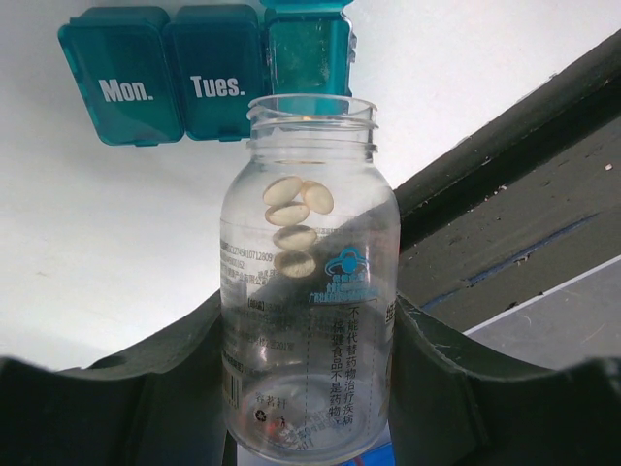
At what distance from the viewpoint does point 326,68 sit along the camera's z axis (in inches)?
4.86

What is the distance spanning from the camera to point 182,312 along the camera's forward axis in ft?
0.783

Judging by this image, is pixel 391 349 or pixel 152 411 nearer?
pixel 152 411

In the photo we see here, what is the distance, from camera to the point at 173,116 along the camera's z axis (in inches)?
4.95

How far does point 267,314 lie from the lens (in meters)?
0.093

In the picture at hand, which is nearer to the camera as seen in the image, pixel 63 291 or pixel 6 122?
pixel 6 122

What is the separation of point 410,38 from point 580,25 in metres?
0.069

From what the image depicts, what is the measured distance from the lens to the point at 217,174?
0.563ft

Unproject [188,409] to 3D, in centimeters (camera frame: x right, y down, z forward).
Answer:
(-2.7, 3.7, 8.0)

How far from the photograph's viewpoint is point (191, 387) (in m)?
0.081

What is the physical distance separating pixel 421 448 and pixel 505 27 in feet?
0.487

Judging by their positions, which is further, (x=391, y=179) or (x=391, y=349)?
(x=391, y=179)

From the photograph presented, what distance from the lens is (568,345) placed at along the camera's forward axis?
1.148ft

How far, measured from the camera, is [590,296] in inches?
11.43

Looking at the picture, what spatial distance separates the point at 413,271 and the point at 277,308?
163mm

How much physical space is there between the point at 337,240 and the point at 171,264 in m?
0.146

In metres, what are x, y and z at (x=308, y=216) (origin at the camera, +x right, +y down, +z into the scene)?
(-0.001, -0.004, 0.089)
